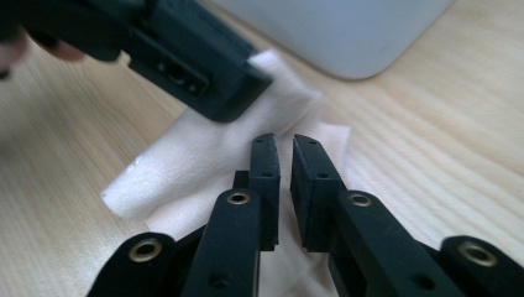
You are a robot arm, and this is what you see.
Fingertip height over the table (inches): 1
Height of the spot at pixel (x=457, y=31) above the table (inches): 0
